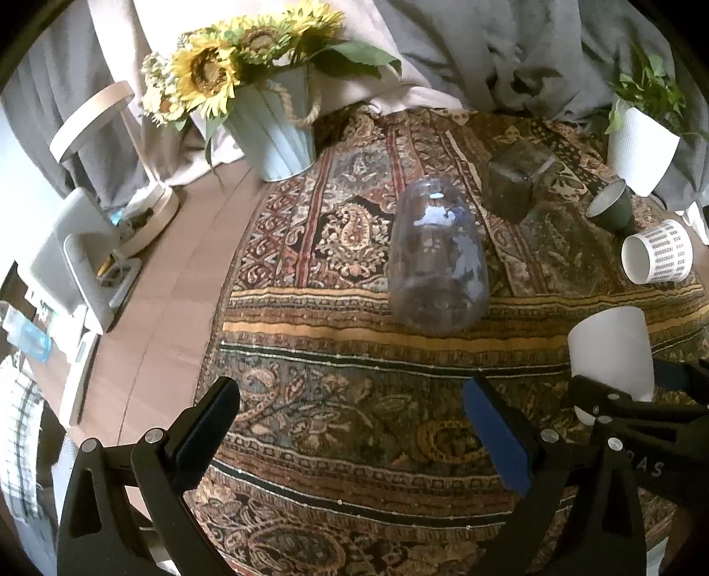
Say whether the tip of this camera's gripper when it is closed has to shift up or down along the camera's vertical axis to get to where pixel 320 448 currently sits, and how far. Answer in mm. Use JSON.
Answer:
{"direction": "down", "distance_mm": 67}

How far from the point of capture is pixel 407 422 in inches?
6.60

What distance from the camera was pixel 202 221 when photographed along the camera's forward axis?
376 mm

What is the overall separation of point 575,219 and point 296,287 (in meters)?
0.332

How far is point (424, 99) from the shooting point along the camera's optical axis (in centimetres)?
39.0

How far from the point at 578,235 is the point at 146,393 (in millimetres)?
506

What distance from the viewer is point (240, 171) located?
45.2 cm

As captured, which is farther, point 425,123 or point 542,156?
point 425,123

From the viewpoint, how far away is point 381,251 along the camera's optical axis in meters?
0.256

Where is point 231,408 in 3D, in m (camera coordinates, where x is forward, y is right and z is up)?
(0.095, -0.048, -0.043)

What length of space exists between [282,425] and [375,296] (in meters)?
0.128

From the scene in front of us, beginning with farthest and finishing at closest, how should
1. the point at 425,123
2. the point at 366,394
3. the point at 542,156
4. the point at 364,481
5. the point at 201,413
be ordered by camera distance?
the point at 425,123 > the point at 542,156 > the point at 366,394 > the point at 364,481 > the point at 201,413

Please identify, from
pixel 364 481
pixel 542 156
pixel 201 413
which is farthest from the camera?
pixel 542 156

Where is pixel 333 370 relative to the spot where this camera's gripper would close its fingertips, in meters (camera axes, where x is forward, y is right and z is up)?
(0.069, -0.013, -0.017)

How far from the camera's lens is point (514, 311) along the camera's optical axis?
0.637ft

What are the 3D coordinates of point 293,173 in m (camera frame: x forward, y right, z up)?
(0.378, -0.088, 0.195)

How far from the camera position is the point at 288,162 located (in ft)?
1.176

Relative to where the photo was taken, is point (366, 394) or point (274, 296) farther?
point (274, 296)

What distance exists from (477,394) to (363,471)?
106 millimetres

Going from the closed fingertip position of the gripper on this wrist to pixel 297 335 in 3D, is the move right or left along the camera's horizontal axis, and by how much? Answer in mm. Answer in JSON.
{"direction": "left", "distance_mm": 45}

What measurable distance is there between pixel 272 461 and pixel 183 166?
65.3 cm

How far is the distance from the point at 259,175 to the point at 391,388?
1.247 feet

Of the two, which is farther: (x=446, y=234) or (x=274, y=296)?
(x=274, y=296)

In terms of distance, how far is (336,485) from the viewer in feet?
0.497

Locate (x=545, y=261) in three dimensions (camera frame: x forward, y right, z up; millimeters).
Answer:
(213, 188, 38)

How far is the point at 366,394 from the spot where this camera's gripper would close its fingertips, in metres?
0.064

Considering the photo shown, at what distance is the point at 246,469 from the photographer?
0.165 metres
